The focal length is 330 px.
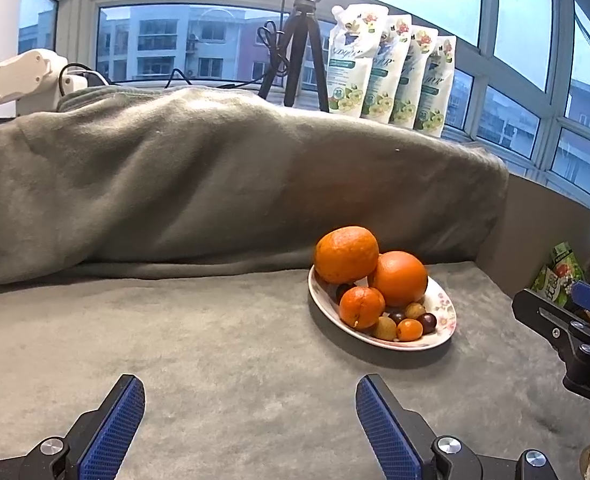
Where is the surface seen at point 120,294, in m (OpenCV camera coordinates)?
(-0.188, 0.055, 0.318)

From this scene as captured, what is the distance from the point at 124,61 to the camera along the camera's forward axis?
86.8cm

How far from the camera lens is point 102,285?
325mm

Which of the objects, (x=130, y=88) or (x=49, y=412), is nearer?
(x=49, y=412)

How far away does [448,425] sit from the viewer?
0.240 m

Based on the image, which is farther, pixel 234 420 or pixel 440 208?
pixel 440 208

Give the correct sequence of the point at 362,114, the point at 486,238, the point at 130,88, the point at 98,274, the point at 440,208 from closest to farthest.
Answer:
the point at 130,88 → the point at 98,274 → the point at 440,208 → the point at 486,238 → the point at 362,114

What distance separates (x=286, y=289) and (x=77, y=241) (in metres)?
0.243

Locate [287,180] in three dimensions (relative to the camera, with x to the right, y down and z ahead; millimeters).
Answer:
(-7, -66, 363)

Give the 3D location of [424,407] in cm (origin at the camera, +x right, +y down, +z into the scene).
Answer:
(12.3, 14.5, 25.6)

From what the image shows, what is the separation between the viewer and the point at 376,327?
1.059 feet

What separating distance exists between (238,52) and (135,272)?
0.940 metres

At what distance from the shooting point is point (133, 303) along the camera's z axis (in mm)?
310

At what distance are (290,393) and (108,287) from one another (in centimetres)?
23.2

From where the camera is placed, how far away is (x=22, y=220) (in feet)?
0.878

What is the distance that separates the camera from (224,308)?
0.334 meters

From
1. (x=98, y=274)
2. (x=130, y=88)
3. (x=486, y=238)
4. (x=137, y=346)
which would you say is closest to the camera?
(x=137, y=346)

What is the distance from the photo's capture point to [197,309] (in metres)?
0.325

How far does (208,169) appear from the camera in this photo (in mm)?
339

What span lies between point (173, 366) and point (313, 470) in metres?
0.146

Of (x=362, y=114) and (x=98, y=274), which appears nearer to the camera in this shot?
(x=98, y=274)

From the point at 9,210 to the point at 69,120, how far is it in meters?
0.123

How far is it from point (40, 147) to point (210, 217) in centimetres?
20.8
